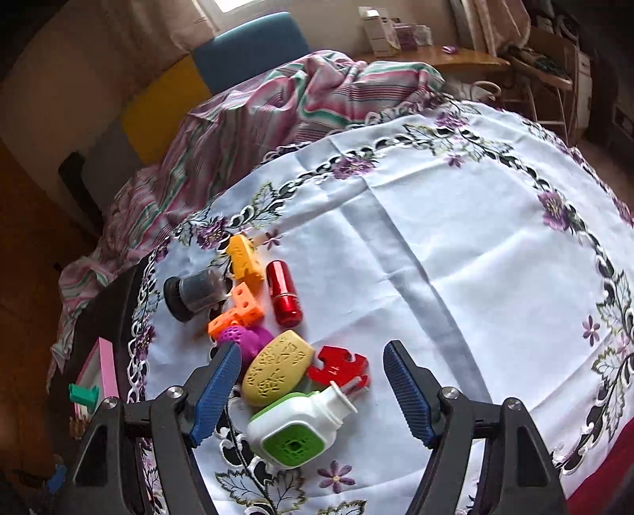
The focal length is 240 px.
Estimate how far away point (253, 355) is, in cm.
20.3
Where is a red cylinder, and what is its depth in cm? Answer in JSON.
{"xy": [283, 293], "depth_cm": 22.6}
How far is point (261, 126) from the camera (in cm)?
40.5
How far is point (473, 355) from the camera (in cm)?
15.1
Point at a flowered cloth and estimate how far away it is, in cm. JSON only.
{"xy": [456, 238], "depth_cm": 20.7}
